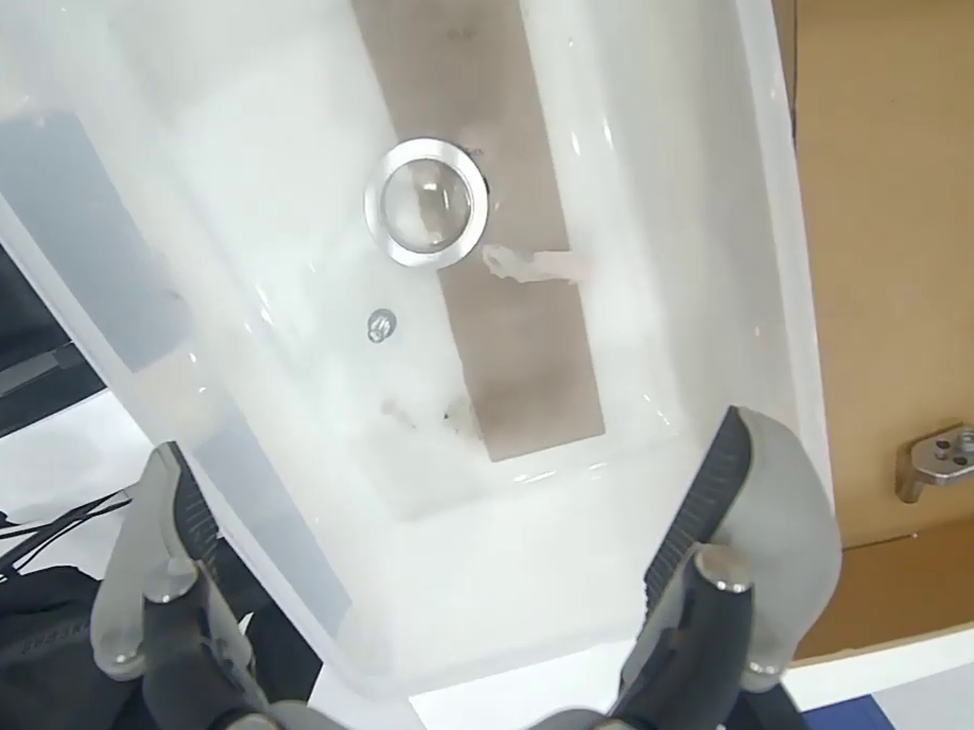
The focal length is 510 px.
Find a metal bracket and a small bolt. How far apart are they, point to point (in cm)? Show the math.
Metal bracket: at (953, 462), depth ~ 25.3 cm
Small bolt: at (380, 328), depth ~ 23.9 cm
Gap in the image plane ~ 29.9 cm
Depth gap = 25.3 - 23.9 = 1.4 cm
Distance = sqrt(gap in the image plane**2 + depth gap**2) = sqrt(29.9**2 + 1.4**2) = 29.9 cm
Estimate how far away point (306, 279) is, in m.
0.228
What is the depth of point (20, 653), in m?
0.632
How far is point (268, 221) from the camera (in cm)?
21.6
